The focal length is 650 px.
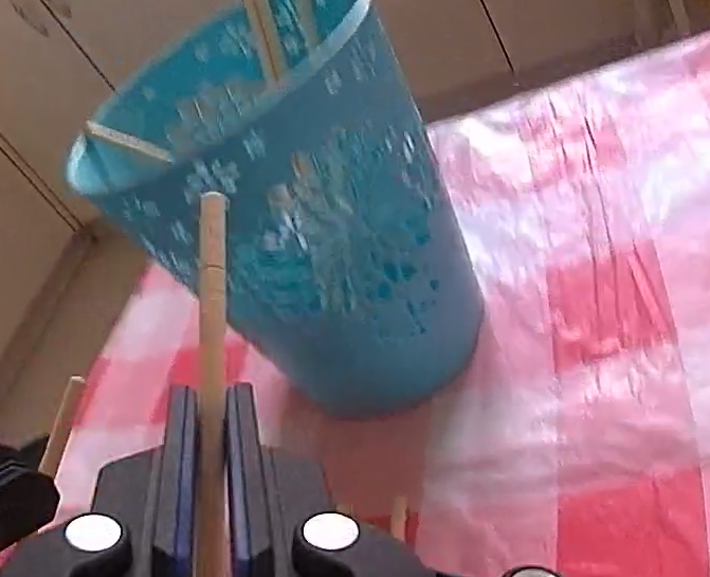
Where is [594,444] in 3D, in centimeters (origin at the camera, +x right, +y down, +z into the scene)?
(9.2, 5.8, 23.1)

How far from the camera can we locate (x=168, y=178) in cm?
18.7

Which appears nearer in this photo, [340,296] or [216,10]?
[340,296]

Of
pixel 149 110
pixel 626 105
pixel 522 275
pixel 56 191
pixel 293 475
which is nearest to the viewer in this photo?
pixel 293 475

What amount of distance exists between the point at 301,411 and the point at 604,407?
0.145 m

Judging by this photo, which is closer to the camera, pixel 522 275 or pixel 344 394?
pixel 344 394

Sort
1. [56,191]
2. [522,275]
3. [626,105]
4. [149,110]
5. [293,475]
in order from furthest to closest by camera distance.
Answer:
[56,191] → [626,105] → [522,275] → [149,110] → [293,475]

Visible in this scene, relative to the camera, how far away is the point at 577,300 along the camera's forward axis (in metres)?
0.278

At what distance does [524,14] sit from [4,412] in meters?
1.293

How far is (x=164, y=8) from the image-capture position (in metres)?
1.067

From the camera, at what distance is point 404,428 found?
27.9 centimetres

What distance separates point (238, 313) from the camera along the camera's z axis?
0.242m

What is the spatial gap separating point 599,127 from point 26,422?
121.1cm

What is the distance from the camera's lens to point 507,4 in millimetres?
981

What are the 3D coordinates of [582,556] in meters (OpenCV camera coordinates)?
(0.082, 0.091, 0.203)

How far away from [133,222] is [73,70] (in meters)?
1.174

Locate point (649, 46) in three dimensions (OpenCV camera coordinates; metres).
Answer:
(0.459, -0.345, 0.861)

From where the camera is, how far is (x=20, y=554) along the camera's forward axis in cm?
6.9

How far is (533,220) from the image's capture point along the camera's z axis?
0.323 meters

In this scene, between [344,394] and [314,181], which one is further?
[344,394]

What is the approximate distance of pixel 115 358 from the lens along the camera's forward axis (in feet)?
1.333

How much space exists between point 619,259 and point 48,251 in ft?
4.759

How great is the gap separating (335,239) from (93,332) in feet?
4.010
